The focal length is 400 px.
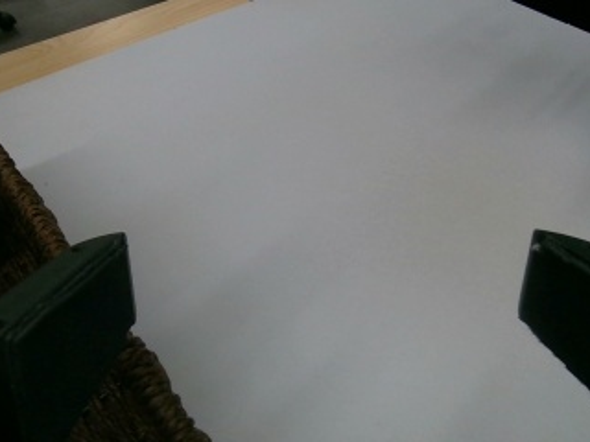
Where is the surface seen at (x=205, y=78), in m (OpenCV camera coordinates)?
(-0.086, -0.136, 0.379)

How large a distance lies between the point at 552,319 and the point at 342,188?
234 mm

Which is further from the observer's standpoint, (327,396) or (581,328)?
(327,396)

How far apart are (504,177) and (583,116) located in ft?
0.461

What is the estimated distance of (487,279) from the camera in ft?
0.892

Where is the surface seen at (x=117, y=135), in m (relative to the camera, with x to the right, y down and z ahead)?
(-0.146, -0.070, 0.323)

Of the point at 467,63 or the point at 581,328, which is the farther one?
the point at 467,63

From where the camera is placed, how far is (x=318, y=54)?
42.0cm

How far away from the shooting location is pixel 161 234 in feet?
0.885

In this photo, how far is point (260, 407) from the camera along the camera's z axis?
211 millimetres

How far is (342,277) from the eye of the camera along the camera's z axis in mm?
263

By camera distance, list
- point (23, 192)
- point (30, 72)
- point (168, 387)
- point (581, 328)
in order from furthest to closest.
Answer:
point (30, 72)
point (23, 192)
point (168, 387)
point (581, 328)

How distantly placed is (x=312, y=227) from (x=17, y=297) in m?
0.229

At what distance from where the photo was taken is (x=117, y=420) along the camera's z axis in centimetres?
19.3

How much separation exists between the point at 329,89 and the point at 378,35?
124 millimetres

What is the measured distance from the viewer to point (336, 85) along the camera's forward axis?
389 millimetres

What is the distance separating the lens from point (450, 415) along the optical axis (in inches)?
8.57
